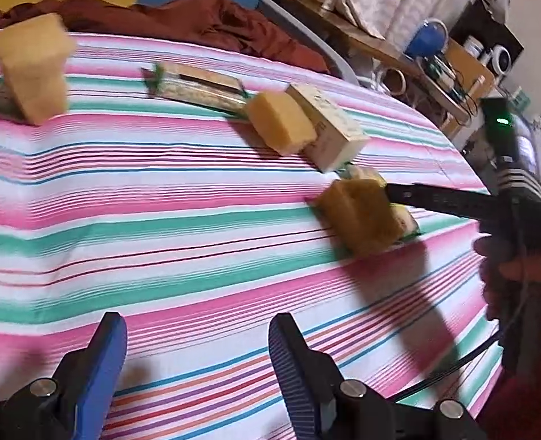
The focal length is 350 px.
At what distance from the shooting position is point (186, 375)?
0.168m

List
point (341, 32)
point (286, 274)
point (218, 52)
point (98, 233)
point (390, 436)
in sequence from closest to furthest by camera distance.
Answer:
point (390, 436) < point (98, 233) < point (286, 274) < point (218, 52) < point (341, 32)

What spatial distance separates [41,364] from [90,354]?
0.088 metres

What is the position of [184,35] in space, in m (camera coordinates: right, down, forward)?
(-0.116, -0.278, 0.464)

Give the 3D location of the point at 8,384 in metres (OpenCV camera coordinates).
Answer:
(-0.118, 0.079, 0.116)

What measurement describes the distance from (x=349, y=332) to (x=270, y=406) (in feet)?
0.290

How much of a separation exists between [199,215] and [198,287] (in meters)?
0.060

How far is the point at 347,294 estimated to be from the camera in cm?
26.9

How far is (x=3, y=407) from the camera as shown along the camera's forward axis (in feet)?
0.181

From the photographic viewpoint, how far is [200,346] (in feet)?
0.600

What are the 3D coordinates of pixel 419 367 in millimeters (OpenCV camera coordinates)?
(129, 118, 255)

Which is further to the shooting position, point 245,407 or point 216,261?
point 216,261

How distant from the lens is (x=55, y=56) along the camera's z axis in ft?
0.638

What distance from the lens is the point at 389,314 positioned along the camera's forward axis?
0.904ft

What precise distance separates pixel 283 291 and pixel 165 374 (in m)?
0.102

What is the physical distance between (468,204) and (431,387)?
0.147 meters

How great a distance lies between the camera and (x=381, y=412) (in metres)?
0.070

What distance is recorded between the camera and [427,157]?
0.605 metres

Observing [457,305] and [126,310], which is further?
[457,305]

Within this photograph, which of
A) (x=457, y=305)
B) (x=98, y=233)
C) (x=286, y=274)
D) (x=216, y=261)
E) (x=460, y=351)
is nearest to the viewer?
(x=98, y=233)

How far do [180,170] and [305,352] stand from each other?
0.205 metres

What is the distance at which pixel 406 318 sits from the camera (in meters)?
0.285

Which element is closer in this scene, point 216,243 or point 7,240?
point 7,240
